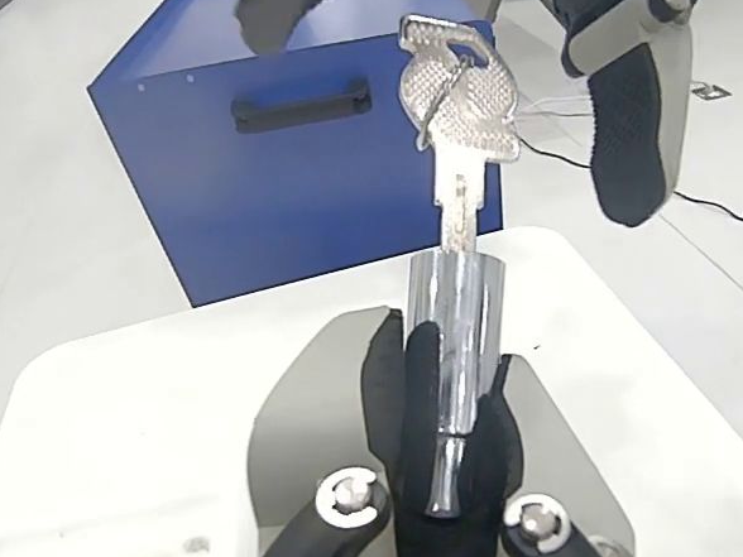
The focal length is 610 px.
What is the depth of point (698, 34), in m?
2.958
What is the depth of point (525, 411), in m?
0.109
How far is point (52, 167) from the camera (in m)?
2.522
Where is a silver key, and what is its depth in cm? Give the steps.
Location: (456, 86)
Edges: (418, 133), (514, 131)
Size in the image = √((514 - 418)² + (133 - 131)²) = 96 px
Real size ≈ 2.1 cm
Distance = focal length · real size / size in the image = 610 · 2.1 / 96 = 13.3 cm
